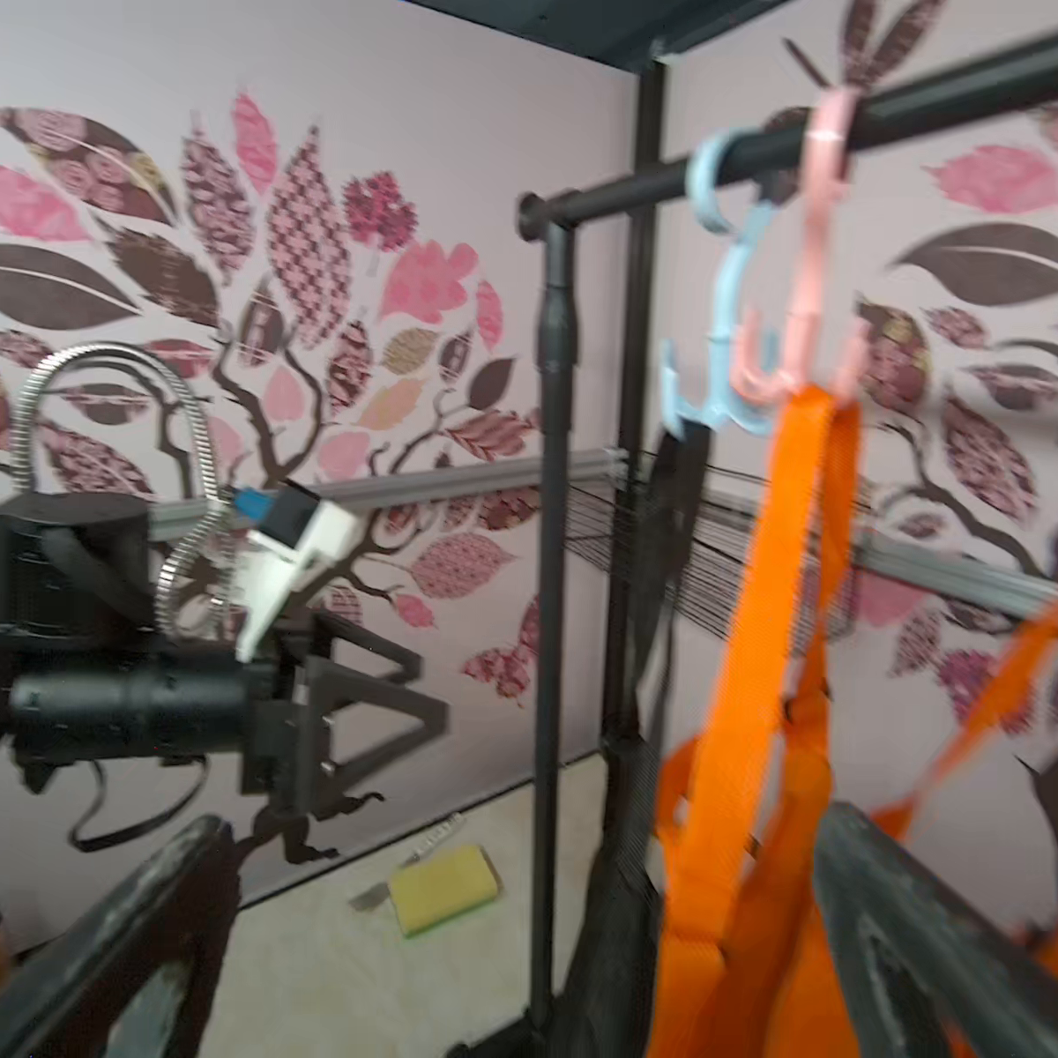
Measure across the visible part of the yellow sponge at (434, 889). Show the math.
Actual size ≈ 11.9 cm
Opposite edges: (394, 907), (490, 865)
Size in the image = sqrt((490 - 394)^2 + (907 - 865)^2) = 105 px
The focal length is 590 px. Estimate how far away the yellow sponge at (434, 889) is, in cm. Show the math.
Distance = focal length * actual size / size in the image = 590 * 11.9 / 105 = 66.9 cm
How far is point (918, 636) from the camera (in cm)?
63.6
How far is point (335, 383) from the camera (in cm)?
68.2
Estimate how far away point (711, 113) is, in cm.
75.6
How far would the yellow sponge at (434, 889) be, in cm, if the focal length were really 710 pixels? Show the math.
Distance = focal length * actual size / size in the image = 710 * 11.9 / 105 = 80.5 cm
